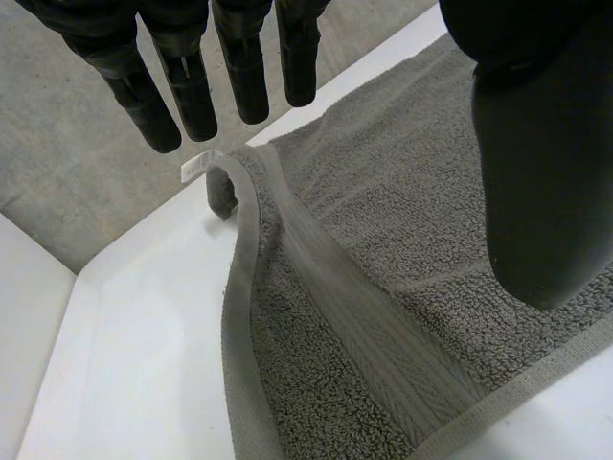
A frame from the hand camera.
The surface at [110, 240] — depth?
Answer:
approximately 62.2 centimetres
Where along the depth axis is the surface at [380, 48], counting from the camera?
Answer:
approximately 67.2 centimetres
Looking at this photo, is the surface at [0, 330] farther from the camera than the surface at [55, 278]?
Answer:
no
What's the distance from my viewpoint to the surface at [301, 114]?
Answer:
approximately 61.9 centimetres
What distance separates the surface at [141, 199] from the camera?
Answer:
approximately 62.0 centimetres
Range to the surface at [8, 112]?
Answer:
approximately 51.5 centimetres
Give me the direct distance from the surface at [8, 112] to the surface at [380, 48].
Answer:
approximately 59.1 centimetres
